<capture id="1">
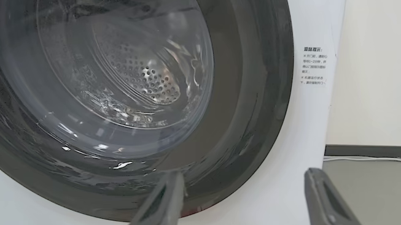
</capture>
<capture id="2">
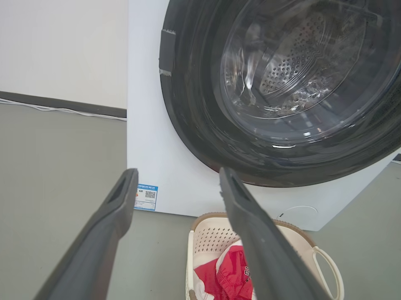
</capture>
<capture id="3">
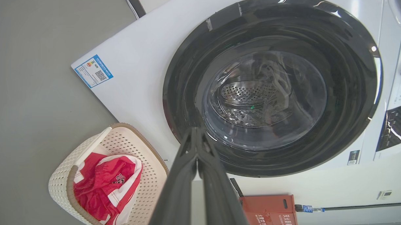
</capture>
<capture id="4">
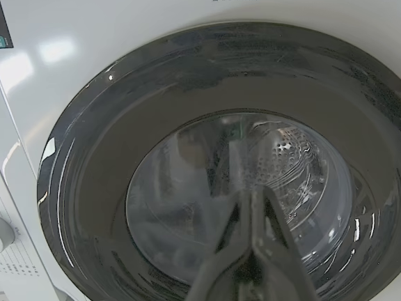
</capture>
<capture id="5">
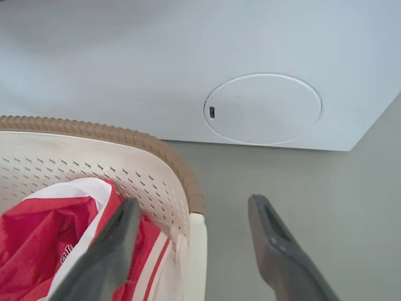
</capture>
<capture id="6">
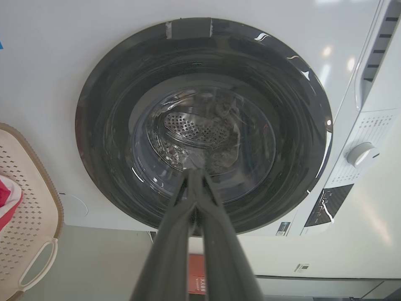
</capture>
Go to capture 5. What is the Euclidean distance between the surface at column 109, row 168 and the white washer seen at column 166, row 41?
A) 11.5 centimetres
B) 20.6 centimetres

A) 11.5 centimetres

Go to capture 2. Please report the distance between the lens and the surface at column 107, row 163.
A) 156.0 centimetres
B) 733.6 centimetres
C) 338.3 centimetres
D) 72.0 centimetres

D) 72.0 centimetres

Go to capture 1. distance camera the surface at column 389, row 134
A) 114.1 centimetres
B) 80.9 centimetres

B) 80.9 centimetres

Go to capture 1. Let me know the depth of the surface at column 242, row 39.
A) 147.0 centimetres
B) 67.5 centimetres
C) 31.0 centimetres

C) 31.0 centimetres

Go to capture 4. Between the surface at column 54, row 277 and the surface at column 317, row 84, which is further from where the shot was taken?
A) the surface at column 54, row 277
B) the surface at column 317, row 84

A) the surface at column 54, row 277

